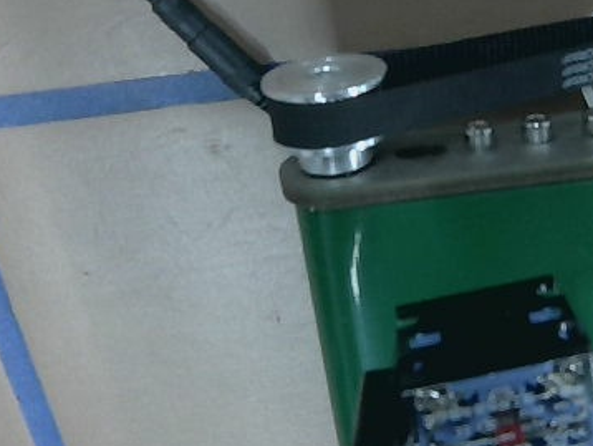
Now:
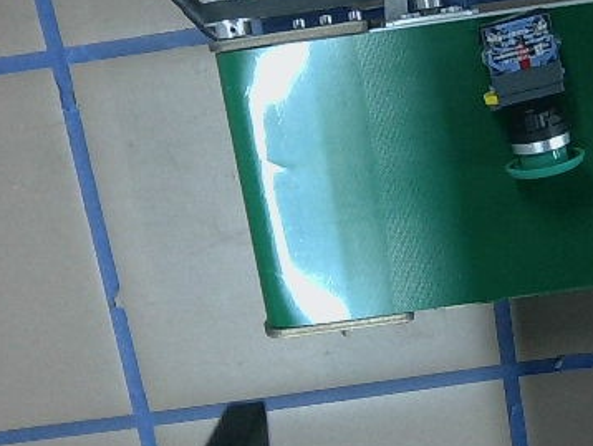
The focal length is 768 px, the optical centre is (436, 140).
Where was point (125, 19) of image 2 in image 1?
[63, 51]
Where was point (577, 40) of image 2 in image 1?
out of view
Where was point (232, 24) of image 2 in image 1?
[343, 147]
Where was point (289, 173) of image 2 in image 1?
hidden
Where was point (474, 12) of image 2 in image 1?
out of view
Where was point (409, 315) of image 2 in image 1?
out of view
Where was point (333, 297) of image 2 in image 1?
out of view
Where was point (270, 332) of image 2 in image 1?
out of view
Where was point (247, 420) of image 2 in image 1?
on the gripper
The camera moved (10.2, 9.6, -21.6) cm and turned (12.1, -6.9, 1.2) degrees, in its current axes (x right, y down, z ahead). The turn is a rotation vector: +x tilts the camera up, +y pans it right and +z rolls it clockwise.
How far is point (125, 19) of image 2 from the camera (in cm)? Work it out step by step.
In image 1: (63, 51)
Lens distortion: small
Without the rotation = (63, 51) rotated by (-12.1, 6.9, -1.2) degrees = (172, 221)
Disparity in y = 221 − 19 = 202 px
Pixels from centre = 221 − 140 = 81 px
Depth = (focal length × move down − pixels from centre × move ahead) / disparity = (768 × 9.6 − 81 × (-21.6)) / 202 = (7372.8 − (-1749.6)) / 202 = 9122.4 / 202 = 45.2 cm
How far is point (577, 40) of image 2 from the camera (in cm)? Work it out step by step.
In image 1: out of view, so can't triangulate
Estimated depth ≈ 38.2 cm
